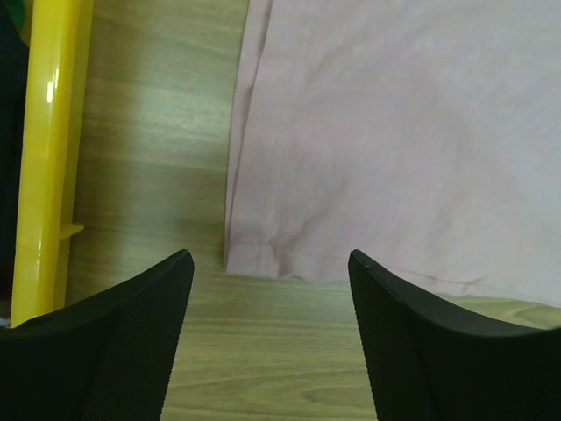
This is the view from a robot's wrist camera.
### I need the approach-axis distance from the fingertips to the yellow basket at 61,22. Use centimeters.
5.2 cm

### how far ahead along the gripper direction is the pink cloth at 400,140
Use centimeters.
9.5 cm

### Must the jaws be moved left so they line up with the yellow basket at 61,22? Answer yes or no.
Yes

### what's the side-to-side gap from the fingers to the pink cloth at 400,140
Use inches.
Right by 3.2 in

